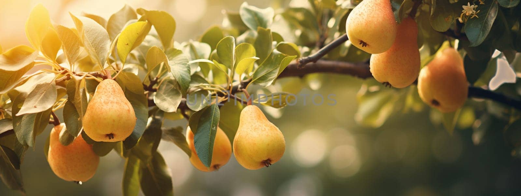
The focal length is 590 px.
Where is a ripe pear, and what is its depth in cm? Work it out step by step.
Location: (399, 58)
Opposite edges: (387, 83), (415, 22)
Span in the image = sqrt((415 - 387)^2 + (83 - 22)^2) = 67 px
Physical span ≈ 8.6 cm
Depth = focal length * physical span / span in the image = 590 * 8.6 / 67 = 75.7 cm
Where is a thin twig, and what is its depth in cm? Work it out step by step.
Location: (322, 51)
Opposite edges: (297, 66), (347, 36)
Span in the image = sqrt((347 - 297)^2 + (66 - 36)^2) = 58 px
Physical span ≈ 7.9 cm
Depth = focal length * physical span / span in the image = 590 * 7.9 / 58 = 80.4 cm
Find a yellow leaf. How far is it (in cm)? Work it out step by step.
Location: (93, 39)
Opposite edges: (71, 13), (105, 61)
Span in the image = sqrt((105 - 71)^2 + (61 - 13)^2) = 59 px
Physical span ≈ 7.2 cm
Depth = focal length * physical span / span in the image = 590 * 7.2 / 59 = 72.0 cm
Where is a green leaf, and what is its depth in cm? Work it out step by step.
Location: (138, 110)
Opposite edges: (131, 148), (137, 75)
Span in the image = sqrt((137 - 131)^2 + (148 - 75)^2) = 73 px
Physical span ≈ 8.9 cm
Depth = focal length * physical span / span in the image = 590 * 8.9 / 73 = 71.9 cm
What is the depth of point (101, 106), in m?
0.65
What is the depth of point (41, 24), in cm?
72.7
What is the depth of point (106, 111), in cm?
65.2
